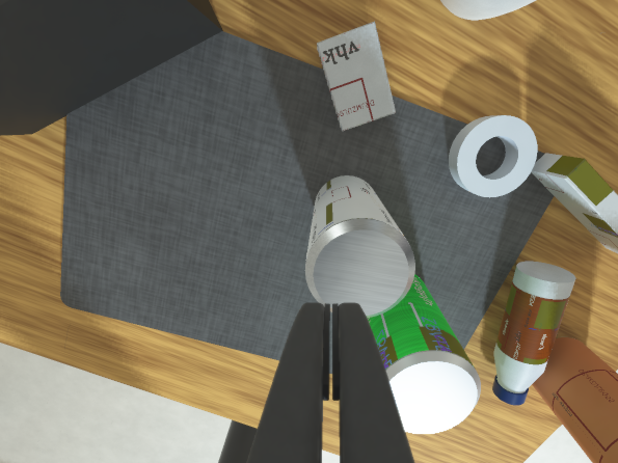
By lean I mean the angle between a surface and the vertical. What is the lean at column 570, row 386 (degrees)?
0 deg.
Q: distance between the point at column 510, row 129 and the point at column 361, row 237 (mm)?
171 mm.
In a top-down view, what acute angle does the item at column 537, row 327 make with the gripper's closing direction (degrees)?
88 deg.
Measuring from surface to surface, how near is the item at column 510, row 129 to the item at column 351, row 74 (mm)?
56 mm.
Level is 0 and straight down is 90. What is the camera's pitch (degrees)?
71 deg.
